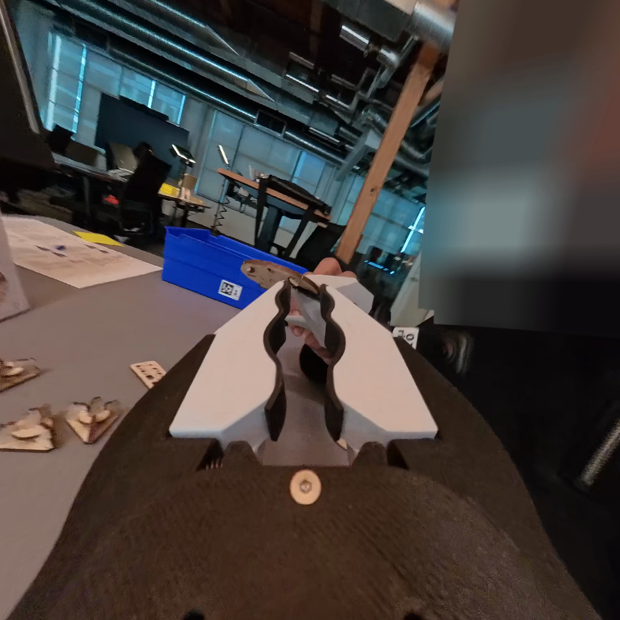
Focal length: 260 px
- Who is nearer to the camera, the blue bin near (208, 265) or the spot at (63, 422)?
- It looks like the spot at (63, 422) is nearer.
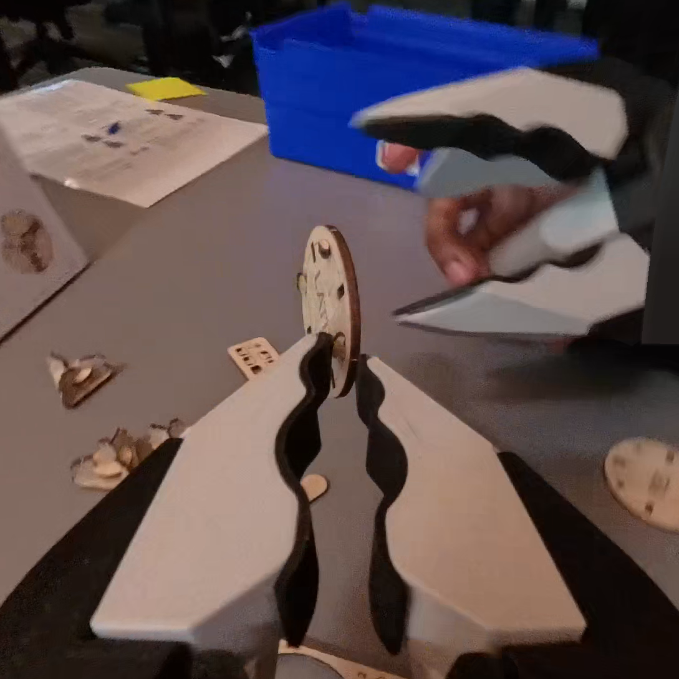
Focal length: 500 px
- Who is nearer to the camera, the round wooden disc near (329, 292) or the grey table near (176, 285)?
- It looks like the round wooden disc is nearer.
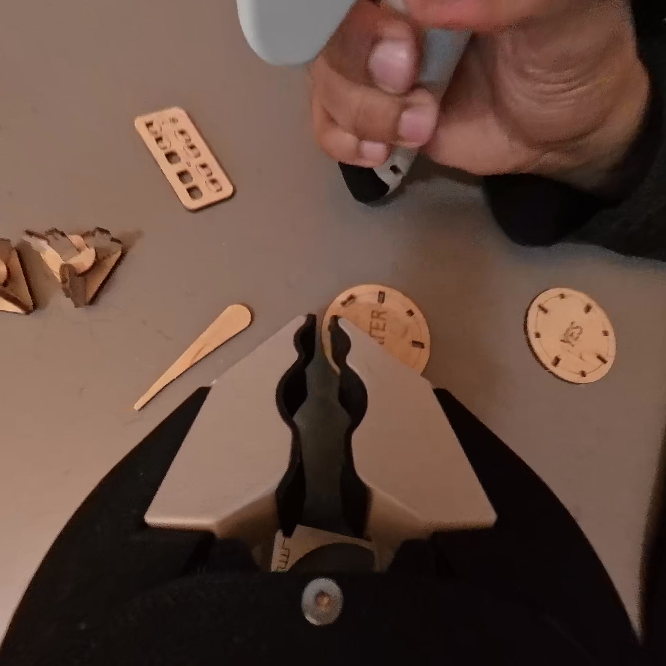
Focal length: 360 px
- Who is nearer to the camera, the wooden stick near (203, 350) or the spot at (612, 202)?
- It looks like the wooden stick near (203, 350) is nearer.
